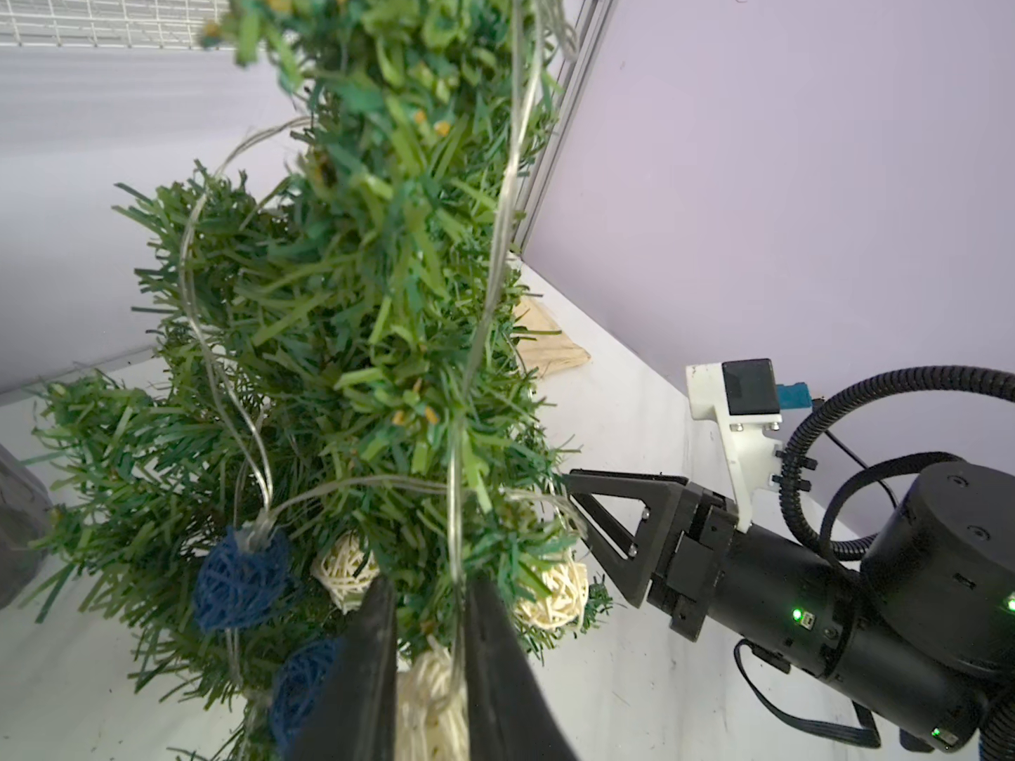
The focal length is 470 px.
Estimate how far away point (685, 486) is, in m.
0.28
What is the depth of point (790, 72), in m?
0.51
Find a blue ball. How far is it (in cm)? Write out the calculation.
Position in the image: (241, 580)
Endpoints: (197, 578), (286, 584)
Size in pixels = √((286 - 197)² + (584 - 578)²) = 89 px
True size ≈ 2.5 cm
Depth = focal length · true size / size in pixels = 470 · 2.5 / 89 = 13.2 cm
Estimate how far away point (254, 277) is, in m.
0.13
